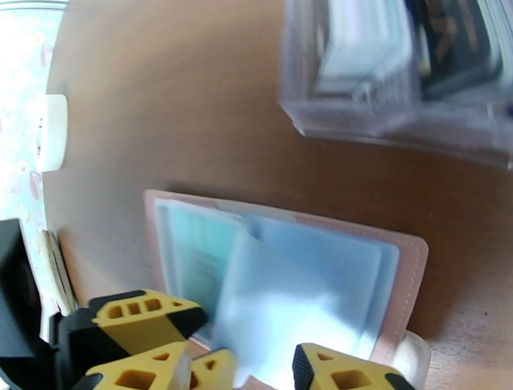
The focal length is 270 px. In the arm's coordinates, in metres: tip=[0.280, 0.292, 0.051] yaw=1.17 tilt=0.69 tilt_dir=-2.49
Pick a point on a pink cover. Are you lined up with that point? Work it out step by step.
Pink cover: at (412, 247)
Spot straight below the gripper: (303, 306)
Offset right in the image ~ 0.046 m
Offset up in the image ~ 0.033 m
Image right, in the arm's axes = (cos(yaw), sin(yaw)) = (cos(1.17), sin(1.17)) = (0.390, 0.921)
Image up, in the arm's axes = (-sin(yaw), cos(yaw)) = (-0.921, 0.390)
Move = offset right * image right + offset up * image up = 0.046 * (0.390, 0.921) + 0.033 * (-0.921, 0.390) = (-0.012, 0.055) m
Goal = tip + move = (0.280, 0.292) + (-0.012, 0.055) = (0.268, 0.347) m
Distance to move = sqrt((-0.012)**2 + 0.055**2) = 0.056 m
Lined up (within 0.02 m)? 0.056 >= 0.02, so no
